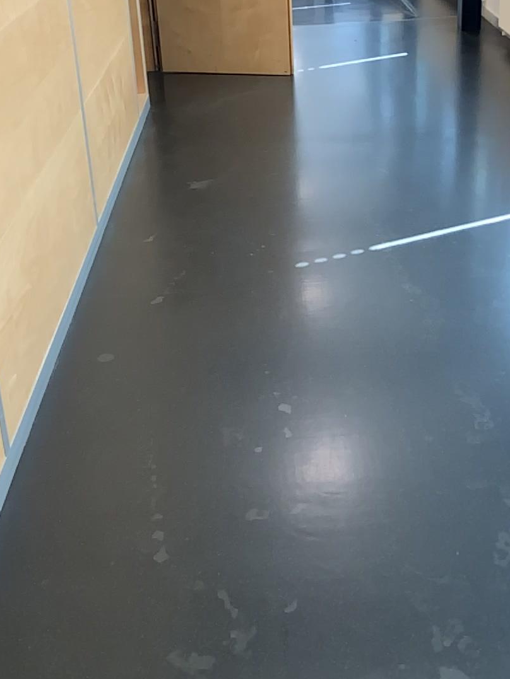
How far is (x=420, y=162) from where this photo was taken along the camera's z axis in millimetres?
4746

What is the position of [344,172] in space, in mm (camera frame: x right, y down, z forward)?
(425, -789, 4685)

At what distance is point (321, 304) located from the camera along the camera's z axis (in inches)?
137

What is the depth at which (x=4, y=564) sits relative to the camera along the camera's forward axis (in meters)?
2.37

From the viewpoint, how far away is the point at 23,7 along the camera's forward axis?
9.50ft

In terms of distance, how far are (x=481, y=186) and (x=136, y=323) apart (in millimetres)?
1853

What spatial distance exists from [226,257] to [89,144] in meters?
0.71

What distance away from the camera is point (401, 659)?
6.75 feet

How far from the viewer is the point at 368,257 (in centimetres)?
381

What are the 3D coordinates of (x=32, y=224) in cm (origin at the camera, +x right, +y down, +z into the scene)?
(-66, -34, 298)

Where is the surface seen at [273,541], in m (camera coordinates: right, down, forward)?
(0.04, 0.47, 2.41)

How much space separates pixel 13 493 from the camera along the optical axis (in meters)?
2.59

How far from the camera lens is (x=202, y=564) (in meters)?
2.35

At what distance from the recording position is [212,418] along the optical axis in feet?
9.46
